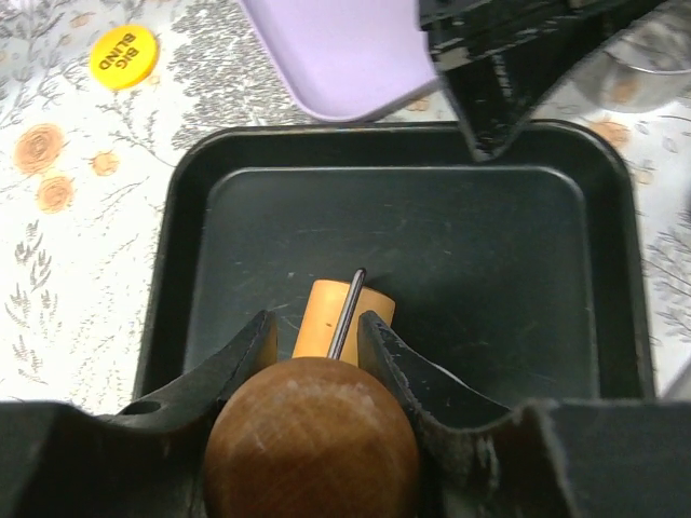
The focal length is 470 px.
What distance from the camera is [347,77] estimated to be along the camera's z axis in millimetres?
291

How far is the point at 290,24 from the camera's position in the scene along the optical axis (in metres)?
0.308

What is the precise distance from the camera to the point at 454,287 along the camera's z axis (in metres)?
0.250

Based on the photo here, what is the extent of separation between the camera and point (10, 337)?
0.273m

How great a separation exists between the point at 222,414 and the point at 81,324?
0.801 ft

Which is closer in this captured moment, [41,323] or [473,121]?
[473,121]

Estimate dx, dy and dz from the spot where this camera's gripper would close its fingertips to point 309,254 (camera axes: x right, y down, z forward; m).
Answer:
(-0.012, -0.023, 0.116)

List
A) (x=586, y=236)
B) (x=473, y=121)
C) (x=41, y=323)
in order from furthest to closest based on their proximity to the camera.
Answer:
(x=41, y=323) → (x=586, y=236) → (x=473, y=121)

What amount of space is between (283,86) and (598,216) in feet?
0.651

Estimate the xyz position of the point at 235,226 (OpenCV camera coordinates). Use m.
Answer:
(-0.065, -0.020, 0.275)

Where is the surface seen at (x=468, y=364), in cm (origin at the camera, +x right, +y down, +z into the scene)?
(6.1, 5.3, 23.8)

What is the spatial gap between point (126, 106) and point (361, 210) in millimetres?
181

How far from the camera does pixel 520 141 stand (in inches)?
10.01

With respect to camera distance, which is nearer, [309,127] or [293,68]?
[309,127]

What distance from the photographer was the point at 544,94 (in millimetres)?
211

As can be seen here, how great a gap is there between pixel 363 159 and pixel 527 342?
0.132m

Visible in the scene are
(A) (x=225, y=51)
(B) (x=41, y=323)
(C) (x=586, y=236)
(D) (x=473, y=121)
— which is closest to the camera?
(D) (x=473, y=121)

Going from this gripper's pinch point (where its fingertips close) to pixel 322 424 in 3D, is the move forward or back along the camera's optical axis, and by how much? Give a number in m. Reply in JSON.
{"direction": "back", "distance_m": 0.077}

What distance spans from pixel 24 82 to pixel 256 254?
233 millimetres

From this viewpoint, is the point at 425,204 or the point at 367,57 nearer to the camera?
the point at 425,204

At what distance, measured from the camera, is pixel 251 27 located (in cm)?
31.5

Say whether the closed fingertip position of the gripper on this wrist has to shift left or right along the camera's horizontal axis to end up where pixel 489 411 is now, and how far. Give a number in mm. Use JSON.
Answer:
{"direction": "right", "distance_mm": 32}

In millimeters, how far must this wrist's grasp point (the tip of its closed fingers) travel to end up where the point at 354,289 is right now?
64

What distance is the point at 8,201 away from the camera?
0.989 feet

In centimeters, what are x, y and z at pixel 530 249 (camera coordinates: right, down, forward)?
(9.7, -0.5, 25.0)

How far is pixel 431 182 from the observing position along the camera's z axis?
0.268 metres

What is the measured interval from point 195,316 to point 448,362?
0.140m
